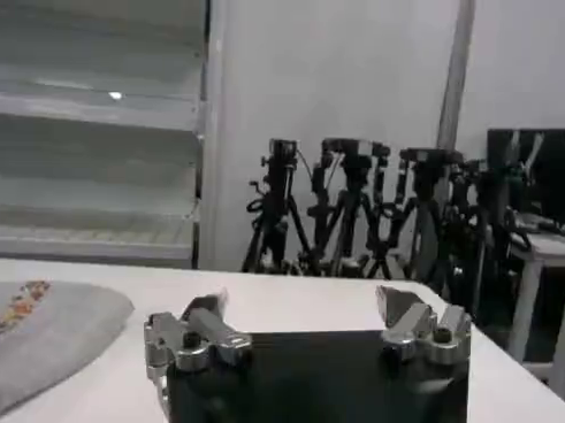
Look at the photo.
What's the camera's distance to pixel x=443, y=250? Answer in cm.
~137.3 centimetres

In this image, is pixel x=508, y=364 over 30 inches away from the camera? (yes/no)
No

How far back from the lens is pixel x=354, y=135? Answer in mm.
~1738 millimetres

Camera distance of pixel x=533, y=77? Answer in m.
~1.812 metres

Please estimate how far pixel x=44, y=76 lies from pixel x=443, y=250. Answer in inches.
~60.9 inches

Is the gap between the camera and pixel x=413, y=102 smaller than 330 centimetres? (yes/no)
Yes

